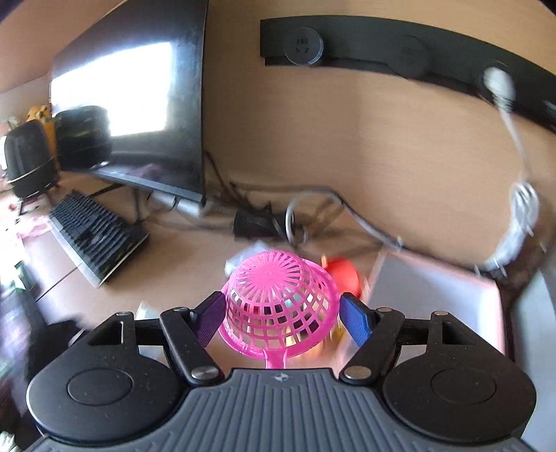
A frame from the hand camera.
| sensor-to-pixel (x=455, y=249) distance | 36.2 cm |
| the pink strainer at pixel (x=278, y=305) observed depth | 11.9 cm |
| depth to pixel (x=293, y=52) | 29.2 cm |
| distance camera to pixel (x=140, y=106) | 35.6 cm |
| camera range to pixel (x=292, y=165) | 43.9 cm |
